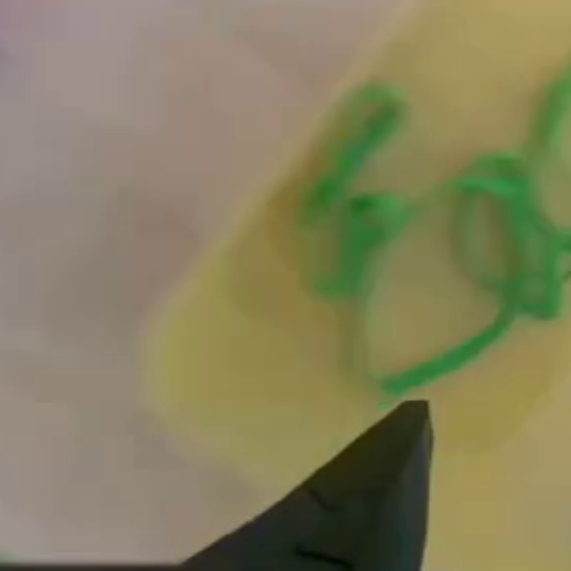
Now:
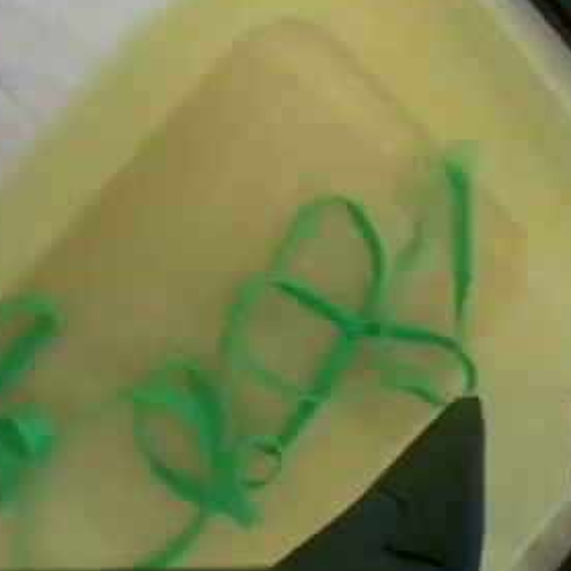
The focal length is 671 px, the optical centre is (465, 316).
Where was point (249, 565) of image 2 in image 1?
[542, 356]
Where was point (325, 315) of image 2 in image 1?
out of view
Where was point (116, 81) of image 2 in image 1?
out of view
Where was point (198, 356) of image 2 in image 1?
[514, 149]
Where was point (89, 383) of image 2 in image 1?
[423, 170]
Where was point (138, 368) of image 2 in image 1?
[464, 158]
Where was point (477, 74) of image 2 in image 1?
out of view
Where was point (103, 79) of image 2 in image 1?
out of view
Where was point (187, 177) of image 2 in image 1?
out of view
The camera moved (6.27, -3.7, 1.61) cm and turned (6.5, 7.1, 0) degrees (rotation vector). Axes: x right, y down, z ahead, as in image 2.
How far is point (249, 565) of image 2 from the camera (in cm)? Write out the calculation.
Match in image 1: (542, 356)
Lens distortion: small
Corrected for the turn = (542, 356) rotated by (-6.5, -7.1, 0) degrees = (459, 433)
Shift in x = 459 − 249 = 210 px
Pixels from centre = 459 − 465 = -6 px
Depth = (focal length × move right − pixels from centre × move ahead) ÷ shift = (671 × 6.27 − (-6) × 1.61) ÷ 210 = (4207.17 − (-9.66)) ÷ 210 = 4216.83 ÷ 210 = 20.1 cm
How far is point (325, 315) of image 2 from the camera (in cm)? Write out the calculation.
Match in image 1: out of view, so can't triangulate
Depth ≈ 19.3 cm
